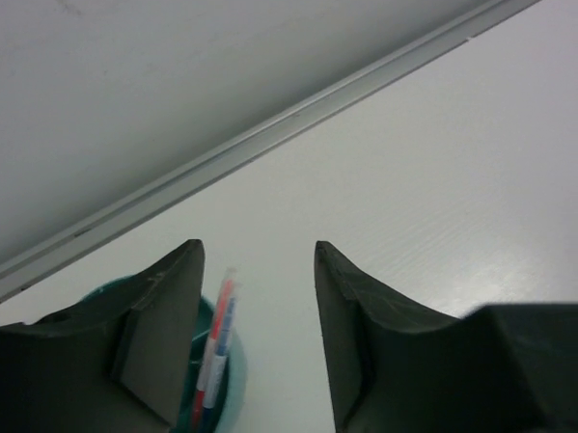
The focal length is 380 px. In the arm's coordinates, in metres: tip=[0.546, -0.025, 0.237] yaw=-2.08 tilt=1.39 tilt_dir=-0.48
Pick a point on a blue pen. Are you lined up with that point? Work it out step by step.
Blue pen: pixel (218, 361)
Spot straight below the gripper: (298, 343)
Error right in the image ~ -0.050 m
Error up in the image ~ -0.026 m
Image right, in the arm's axes = (cos(yaw), sin(yaw)) = (cos(-2.08), sin(-2.08)) = (-0.487, -0.873)
Image up, in the arm's axes = (-sin(yaw), cos(yaw)) = (0.873, -0.487)
Move = error right * image right + error up * image up = -0.050 * (-0.487, -0.873) + (-0.026) * (0.873, -0.487) = (0.002, 0.056) m
Target = tip + move = (0.546, -0.025) + (0.002, 0.056) = (0.548, 0.031) m
Length of the move = sqrt(0.002**2 + 0.056**2) = 0.056 m
Lined up (within 0.02 m)? 0.056 >= 0.02, so no
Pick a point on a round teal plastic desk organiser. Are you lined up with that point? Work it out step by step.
Round teal plastic desk organiser: pixel (229, 401)
Spot straight below the gripper: (298, 343)
Error right in the image ~ -0.047 m
Error up in the image ~ -0.050 m
Image right, in the arm's axes = (cos(yaw), sin(yaw)) = (cos(-2.08), sin(-2.08)) = (-0.487, -0.873)
Image up, in the arm's axes = (-sin(yaw), cos(yaw)) = (0.873, -0.487)
Move = error right * image right + error up * image up = -0.047 * (-0.487, -0.873) + (-0.050) * (0.873, -0.487) = (-0.021, 0.065) m
Target = tip + move = (0.546, -0.025) + (-0.021, 0.065) = (0.525, 0.040) m
Length of the move = sqrt((-0.021)**2 + 0.065**2) = 0.068 m
Lined up (within 0.02 m)? 0.068 >= 0.02, so no
